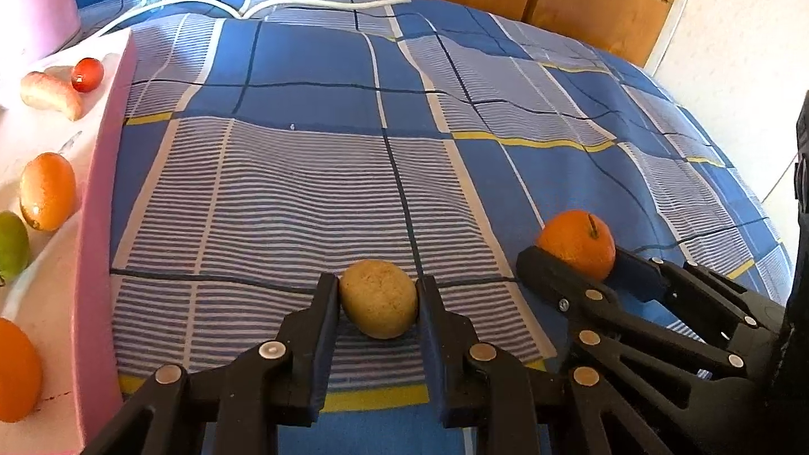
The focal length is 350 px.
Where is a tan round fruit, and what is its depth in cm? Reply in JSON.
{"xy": [378, 297], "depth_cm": 10.8}
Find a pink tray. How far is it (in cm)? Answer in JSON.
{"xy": [98, 228], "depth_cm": 10.8}
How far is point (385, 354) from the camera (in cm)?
11.7
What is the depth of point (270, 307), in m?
0.12
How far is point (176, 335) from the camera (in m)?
0.10
